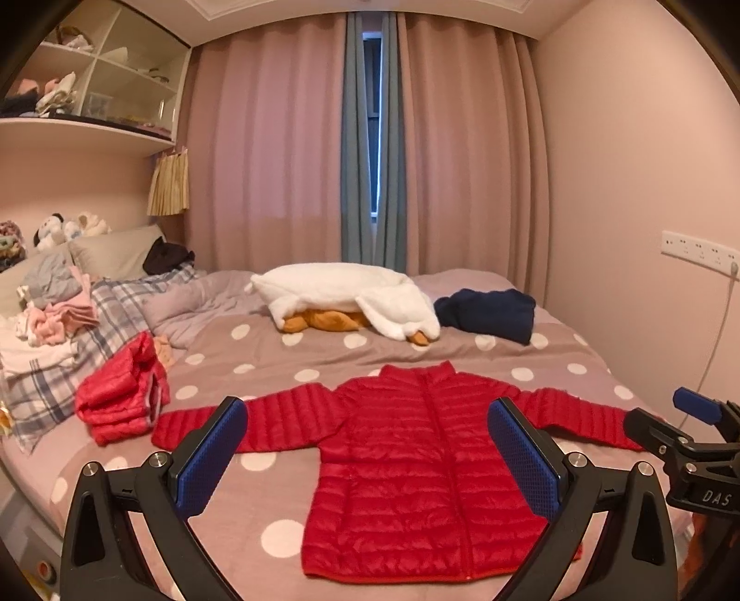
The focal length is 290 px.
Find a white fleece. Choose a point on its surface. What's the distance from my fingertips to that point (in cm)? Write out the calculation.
Where the fingertips would meet: at (367, 392), depth ≈ 13.1 cm
White fleece: at (346, 295), depth ≈ 88.7 cm
Ahead = object depth - fingertip depth = 88.7 - 13.1 = 75.6 cm
Right of the fingertips ≈ -6.7 cm
Down from the fingertips ≈ -10.3 cm
Straight-line distance = √(ahead² + right² + down²) = √(75.6² + (-6.7)² + (-10.3)²) = 76.6 cm
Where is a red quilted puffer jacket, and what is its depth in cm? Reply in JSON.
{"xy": [416, 467], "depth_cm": 41.0}
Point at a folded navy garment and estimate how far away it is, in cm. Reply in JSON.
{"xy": [490, 314], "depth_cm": 83.9}
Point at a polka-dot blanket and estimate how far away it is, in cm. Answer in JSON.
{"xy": [277, 356], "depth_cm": 82.3}
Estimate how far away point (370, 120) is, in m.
1.321
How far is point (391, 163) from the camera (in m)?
1.362
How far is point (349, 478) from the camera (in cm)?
40.7
